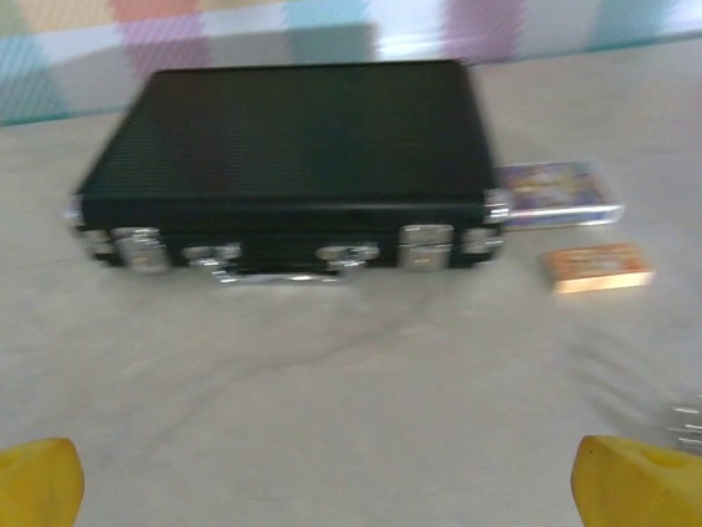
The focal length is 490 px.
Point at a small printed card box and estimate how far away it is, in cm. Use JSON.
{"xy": [553, 187], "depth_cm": 37.8}
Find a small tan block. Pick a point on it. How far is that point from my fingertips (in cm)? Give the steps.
Where the fingertips would meet: pixel (326, 466), depth ≈ 9.3 cm
Small tan block: pixel (597, 267), depth ≈ 33.0 cm
Ahead = object depth - fingertip depth = 33.0 - 9.3 = 23.7 cm
Right of the fingertips ≈ 18.6 cm
Down from the fingertips ≈ -4.4 cm
Straight-line distance = √(ahead² + right² + down²) = √(23.7² + 18.6² + (-4.4)²) = 30.4 cm
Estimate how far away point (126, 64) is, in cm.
53.6
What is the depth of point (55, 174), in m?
0.473
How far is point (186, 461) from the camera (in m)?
0.279
